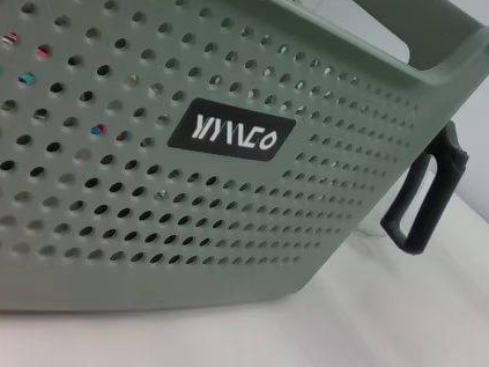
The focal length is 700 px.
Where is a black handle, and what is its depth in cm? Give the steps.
Location: (451, 159)
Endpoints: (397, 245), (456, 131)
Size in pixels = √((456 - 397)² + (245 - 131)²) = 128 px
True size ≈ 10.1 cm
Distance = focal length × true size / size in pixels = 700 × 10.1 / 128 = 55.2 cm
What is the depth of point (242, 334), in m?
0.352
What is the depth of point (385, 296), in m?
0.506
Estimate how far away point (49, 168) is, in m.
0.226
